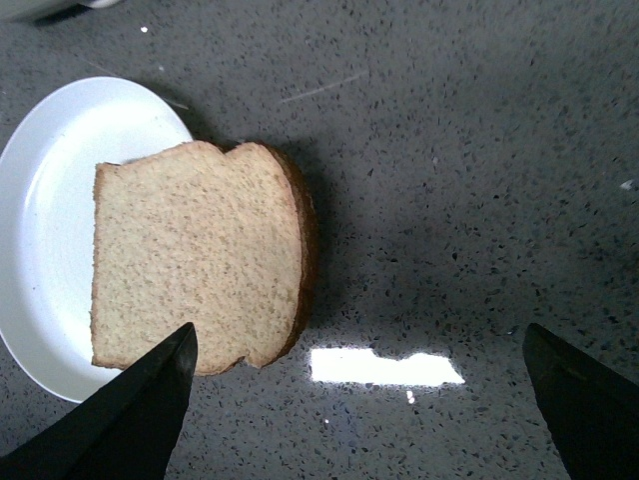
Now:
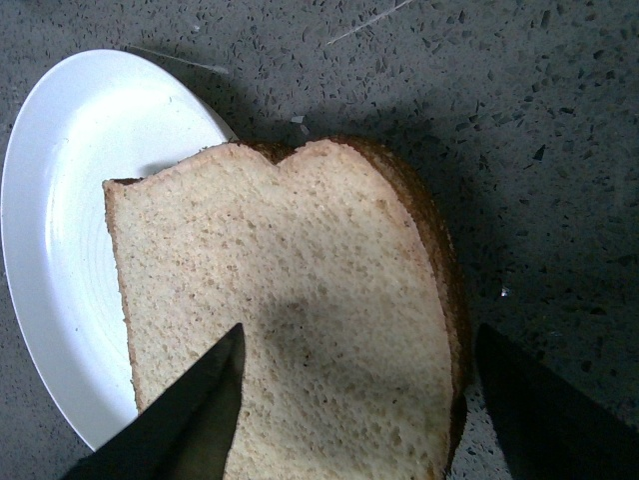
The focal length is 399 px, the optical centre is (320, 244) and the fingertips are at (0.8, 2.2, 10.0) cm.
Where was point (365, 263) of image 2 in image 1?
[265, 210]
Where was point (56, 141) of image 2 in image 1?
[54, 135]
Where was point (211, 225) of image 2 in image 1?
[178, 190]
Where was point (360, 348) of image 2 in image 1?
[258, 258]
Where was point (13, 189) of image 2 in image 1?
[7, 166]
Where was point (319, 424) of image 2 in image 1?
[229, 309]
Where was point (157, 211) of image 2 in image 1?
[139, 183]
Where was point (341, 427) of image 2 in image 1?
[242, 308]
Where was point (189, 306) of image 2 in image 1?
[151, 247]
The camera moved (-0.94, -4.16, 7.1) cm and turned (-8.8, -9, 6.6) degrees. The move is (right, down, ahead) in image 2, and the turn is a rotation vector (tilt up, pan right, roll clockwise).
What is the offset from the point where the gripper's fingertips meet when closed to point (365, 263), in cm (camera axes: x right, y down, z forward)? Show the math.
In image 1: (265, 210)
Lens distortion: small
With the camera's turn undone = (265, 210) rotated by (8.8, 9, -6.6) degrees = (320, 151)
Disparity in y = 151 - 263 = -112 px
Pixels from centre = 151 - 244 = -93 px
Depth = (focal length * move down - pixels from centre * move ahead) / disparity = (399 * (-4.16) - (-93) * 7.1) / (-112) = (-1659.84 - (-660.3)) / (-112) = -999.54 / (-112) = 8.9 cm
Right of the camera = (x - centre x) * depth / focal length = (365 - 320) * 8.9 / 399 = 1.0 cm
Down from the camera = (y - centre y) * depth / focal length = (263 - 244) * 8.9 / 399 = 0.4 cm
From the fingertips = (right, down, depth) - fingertips = (1.0, 0.4, 8.9) - (0.8, 2.2, 10.0) = (0.2, -1.8, -1.1) cm
Between the fingers? no
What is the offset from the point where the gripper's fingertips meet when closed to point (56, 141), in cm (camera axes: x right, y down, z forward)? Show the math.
In image 1: (54, 135)
Lens distortion: small
With the camera's turn undone = (54, 135) rotated by (8.8, 9, -6.6) degrees = (113, 106)
Disparity in x = 113 - 56 = 57 px
Pixels from centre = 113 - 320 = -207 px
Depth = (focal length * move right - pixels from centre * move ahead) / disparity = (399 * (-0.94) - (-207) * 7.1) / 57 = (-375.06 - (-1469.7)) / 57 = 1094.64 / 57 = 19.2 cm
Right of the camera ≈ -12.8 cm
Down from the camera ≈ -5.1 cm
From the fingertips = (right, down, depth) - fingertips = (-12.8, -5.1, 19.2) - (0.8, 2.2, 10.0) = (-13.6, -7.3, 9.2) cm
Between the fingers? no
